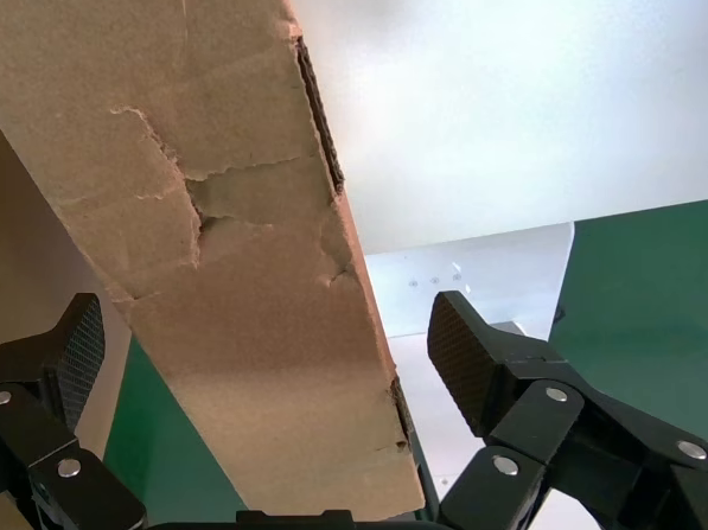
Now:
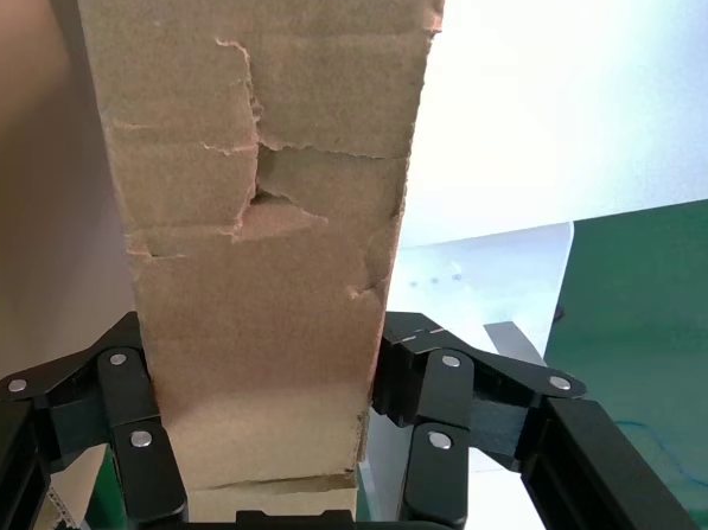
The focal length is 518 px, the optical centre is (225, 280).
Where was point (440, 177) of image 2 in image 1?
[439, 177]
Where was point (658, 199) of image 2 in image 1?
[658, 200]
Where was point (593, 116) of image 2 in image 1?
[592, 117]
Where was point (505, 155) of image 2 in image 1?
[504, 156]
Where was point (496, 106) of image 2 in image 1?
[495, 106]
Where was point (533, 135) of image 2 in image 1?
[532, 136]
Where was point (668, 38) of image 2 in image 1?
[667, 39]
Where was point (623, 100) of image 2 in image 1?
[622, 100]
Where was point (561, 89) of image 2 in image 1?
[560, 89]
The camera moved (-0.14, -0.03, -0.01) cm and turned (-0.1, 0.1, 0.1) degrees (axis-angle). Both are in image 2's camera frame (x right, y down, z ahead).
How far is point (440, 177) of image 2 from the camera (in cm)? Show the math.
In image 1: (439, 177)
Lens distortion: small
Without the rotation = (439, 177) rotated by (0.1, -0.1, -0.1) degrees = (438, 176)
Shift in x = 438 − 440 = -2 px, too small to triangulate
Depth ≈ 36.2 cm
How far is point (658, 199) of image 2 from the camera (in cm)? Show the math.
In image 1: (658, 200)
Lens distortion: small
Without the rotation = (658, 200) rotated by (0.1, -0.1, -0.1) degrees = (656, 198)
Shift in x = 656 − 658 = -2 px, too small to triangulate
Depth ≈ 37.0 cm
